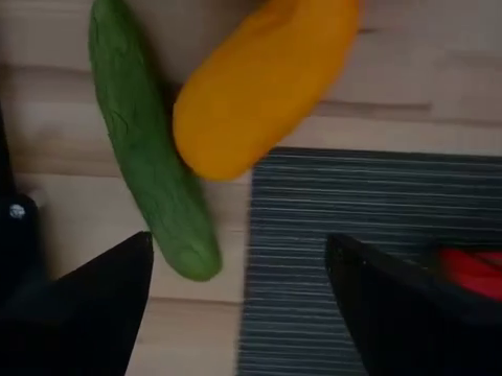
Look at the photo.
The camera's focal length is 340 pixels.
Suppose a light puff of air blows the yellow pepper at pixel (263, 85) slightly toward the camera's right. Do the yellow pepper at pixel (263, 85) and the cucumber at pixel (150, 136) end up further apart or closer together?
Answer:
Further apart.
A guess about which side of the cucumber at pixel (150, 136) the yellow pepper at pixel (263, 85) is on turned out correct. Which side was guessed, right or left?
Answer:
Right.
